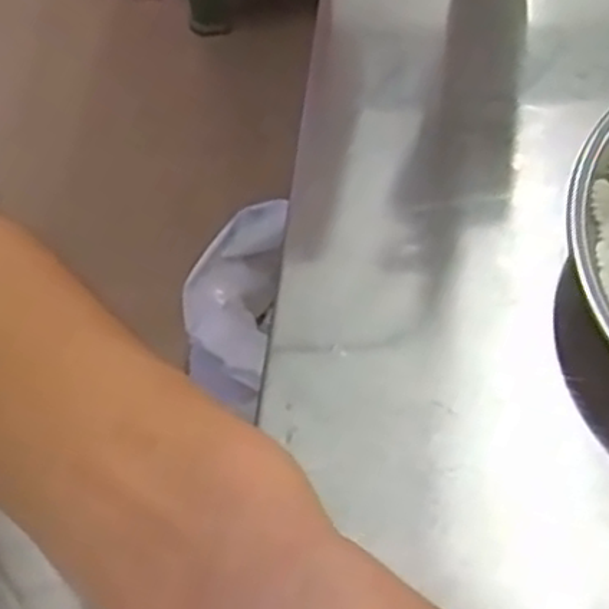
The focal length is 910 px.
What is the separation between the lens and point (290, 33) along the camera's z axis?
4.546ft

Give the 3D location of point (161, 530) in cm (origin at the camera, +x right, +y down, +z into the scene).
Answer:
(-3.2, 5.1, 21.1)

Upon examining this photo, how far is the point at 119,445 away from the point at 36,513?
50 mm

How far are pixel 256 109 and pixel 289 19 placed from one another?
9.74 inches

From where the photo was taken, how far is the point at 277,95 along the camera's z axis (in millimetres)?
1516

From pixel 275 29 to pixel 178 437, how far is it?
1.266m

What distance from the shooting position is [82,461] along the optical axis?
0.237 meters

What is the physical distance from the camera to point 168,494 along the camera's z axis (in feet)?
0.706

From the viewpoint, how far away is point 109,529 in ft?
0.738

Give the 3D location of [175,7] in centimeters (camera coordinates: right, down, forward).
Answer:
(-22.7, -52.7, 159.3)

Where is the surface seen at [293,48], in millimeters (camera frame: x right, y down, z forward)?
(-16, -403, 1404)

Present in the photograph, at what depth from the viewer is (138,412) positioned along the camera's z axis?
0.796 ft

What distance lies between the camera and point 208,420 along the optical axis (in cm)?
23.5

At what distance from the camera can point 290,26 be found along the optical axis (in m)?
1.370

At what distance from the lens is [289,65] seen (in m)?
1.444
